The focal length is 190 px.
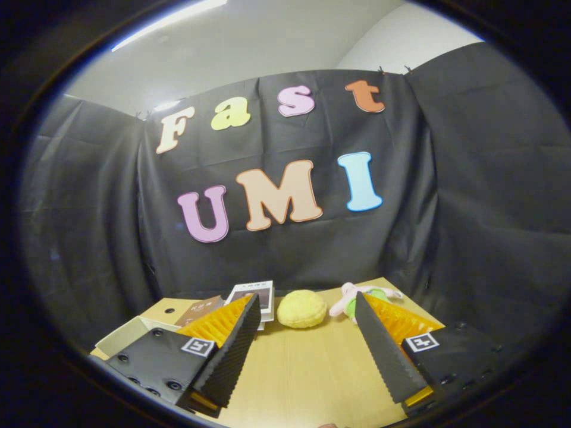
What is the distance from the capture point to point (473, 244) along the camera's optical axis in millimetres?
633

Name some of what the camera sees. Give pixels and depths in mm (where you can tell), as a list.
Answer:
- booklet [267,304]: 577 mm
- light-coloured box [129,336]
- wooden table [311,368]: 341 mm
- brown card [200,309]: 688 mm

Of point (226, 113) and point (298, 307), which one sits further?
point (226, 113)

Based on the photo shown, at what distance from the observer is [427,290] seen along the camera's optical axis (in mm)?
940

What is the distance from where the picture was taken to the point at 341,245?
978 mm

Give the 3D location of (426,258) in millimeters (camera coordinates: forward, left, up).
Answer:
(922, -836, -306)

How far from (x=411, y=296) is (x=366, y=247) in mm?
508

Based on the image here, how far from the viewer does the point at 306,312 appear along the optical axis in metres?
0.538

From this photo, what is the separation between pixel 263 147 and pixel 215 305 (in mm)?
923

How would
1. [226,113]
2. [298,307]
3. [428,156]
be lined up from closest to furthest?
1. [298,307]
2. [428,156]
3. [226,113]

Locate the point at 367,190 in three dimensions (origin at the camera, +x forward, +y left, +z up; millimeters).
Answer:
(974, -434, 149)

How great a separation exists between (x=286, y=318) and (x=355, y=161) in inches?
36.33

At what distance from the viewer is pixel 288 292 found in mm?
965

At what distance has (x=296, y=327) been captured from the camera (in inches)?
22.14

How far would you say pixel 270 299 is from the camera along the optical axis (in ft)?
2.022

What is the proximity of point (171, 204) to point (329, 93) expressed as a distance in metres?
1.261

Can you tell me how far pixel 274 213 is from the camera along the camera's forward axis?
3.368 feet

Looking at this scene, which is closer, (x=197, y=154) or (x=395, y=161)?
(x=395, y=161)
